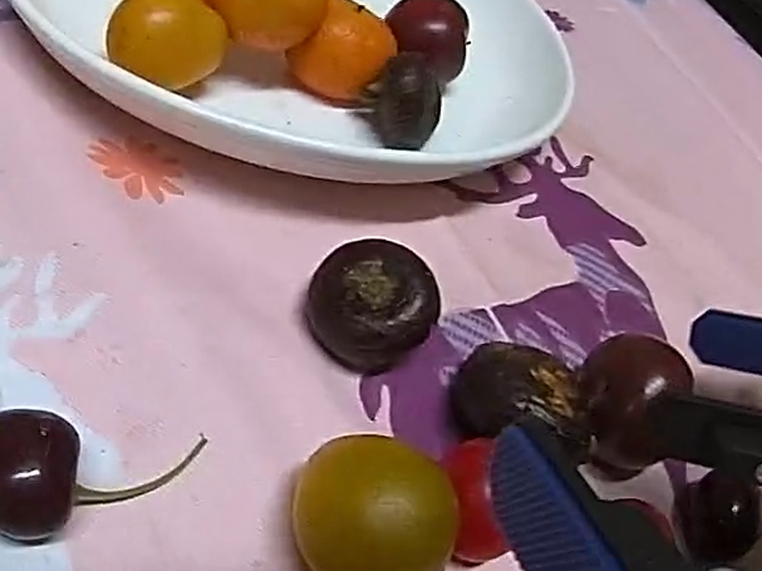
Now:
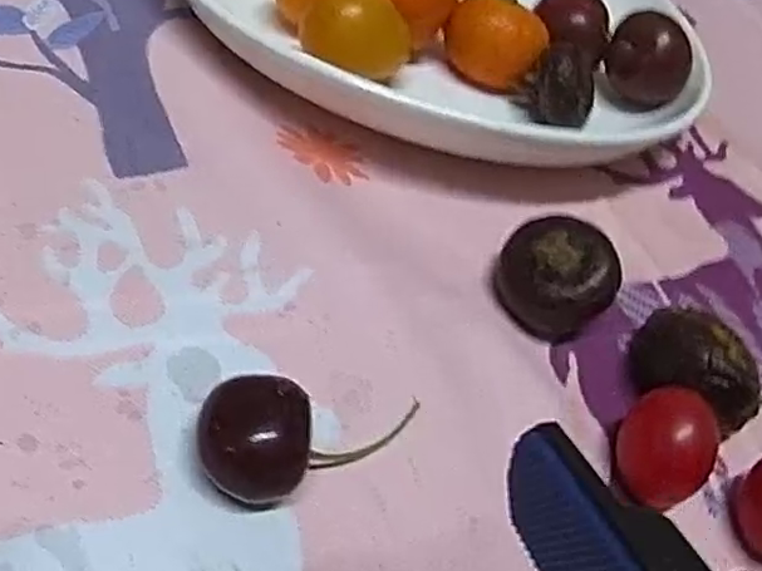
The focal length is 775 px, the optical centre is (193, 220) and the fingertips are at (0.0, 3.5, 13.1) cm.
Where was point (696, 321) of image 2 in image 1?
[520, 361]
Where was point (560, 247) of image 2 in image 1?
[373, 277]
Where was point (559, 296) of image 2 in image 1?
[368, 329]
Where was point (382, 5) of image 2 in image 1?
[196, 16]
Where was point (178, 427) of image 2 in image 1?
out of view
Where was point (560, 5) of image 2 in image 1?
[416, 11]
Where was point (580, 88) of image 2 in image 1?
[425, 101]
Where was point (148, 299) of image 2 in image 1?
out of view
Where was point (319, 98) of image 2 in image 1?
[135, 110]
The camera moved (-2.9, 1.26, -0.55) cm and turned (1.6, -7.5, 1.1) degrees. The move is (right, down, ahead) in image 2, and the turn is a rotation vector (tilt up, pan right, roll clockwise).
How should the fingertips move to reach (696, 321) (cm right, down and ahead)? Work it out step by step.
In image 1: (520, 361)
Lens distortion: too large to triangulate
Depth by eye ≈ 18.7 cm
Right of the camera ≈ 14.4 cm
Down from the camera ≈ 2.9 cm
Offset = (right, down, depth) - fingertips = (14.4, 2.9, 18.7) - (0.0, 3.5, 13.1) = (14.4, -0.6, 5.6) cm
Between the fingers? no
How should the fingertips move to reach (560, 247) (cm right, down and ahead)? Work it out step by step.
In image 1: (373, 277)
Lens distortion: too large to triangulate
Depth by eye ≈ 20.5 cm
Right of the camera ≈ 10.6 cm
Down from the camera ≈ 0.8 cm
Offset = (right, down, depth) - fingertips = (10.6, 0.8, 20.5) - (0.0, 3.5, 13.1) = (10.6, -2.7, 7.4) cm
Between the fingers? no
